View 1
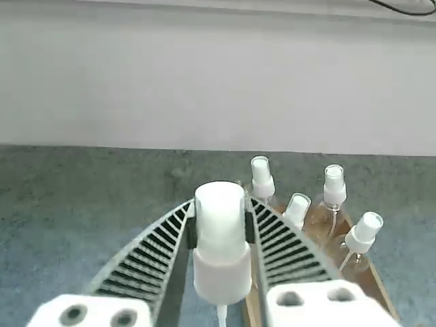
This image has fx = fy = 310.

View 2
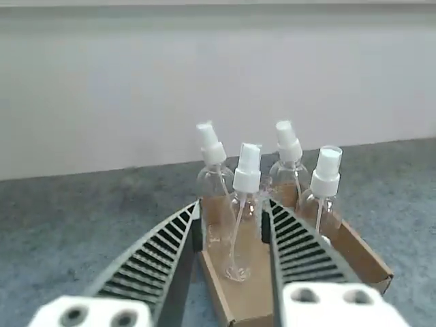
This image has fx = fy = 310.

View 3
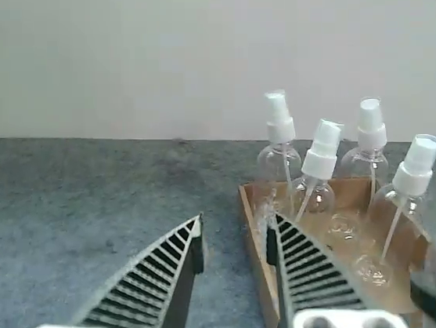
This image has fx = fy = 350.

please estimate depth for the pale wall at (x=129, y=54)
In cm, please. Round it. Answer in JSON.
{"estimate_cm": 44}
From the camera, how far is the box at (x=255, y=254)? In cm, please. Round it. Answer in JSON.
{"estimate_cm": 29}
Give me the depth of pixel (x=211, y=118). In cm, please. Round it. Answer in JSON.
{"estimate_cm": 49}
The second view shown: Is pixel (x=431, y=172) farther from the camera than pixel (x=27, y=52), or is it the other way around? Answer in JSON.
{"estimate": "pixel (x=431, y=172)"}
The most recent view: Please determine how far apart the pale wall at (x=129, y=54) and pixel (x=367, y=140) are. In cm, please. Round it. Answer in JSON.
{"estimate_cm": 30}
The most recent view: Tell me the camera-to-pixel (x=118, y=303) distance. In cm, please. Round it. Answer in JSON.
{"estimate_cm": 9}
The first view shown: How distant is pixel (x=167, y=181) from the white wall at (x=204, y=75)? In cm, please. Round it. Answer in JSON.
{"estimate_cm": 17}
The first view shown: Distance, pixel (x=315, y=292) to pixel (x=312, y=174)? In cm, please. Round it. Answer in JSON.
{"estimate_cm": 45}
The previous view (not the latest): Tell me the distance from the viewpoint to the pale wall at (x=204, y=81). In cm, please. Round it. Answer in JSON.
{"estimate_cm": 45}
